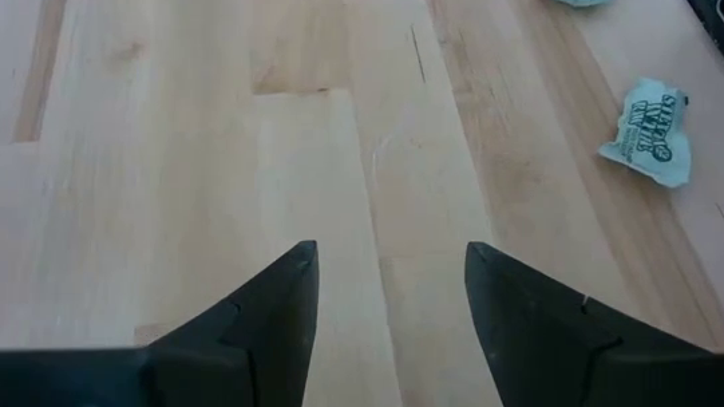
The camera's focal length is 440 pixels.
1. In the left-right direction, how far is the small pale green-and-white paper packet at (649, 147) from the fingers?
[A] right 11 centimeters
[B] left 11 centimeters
[A] right 11 centimeters
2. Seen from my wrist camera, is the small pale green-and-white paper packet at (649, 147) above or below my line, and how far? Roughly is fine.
up 1 centimeter
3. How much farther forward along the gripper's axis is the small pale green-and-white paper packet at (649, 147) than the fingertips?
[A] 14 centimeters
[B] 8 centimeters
[B] 8 centimeters
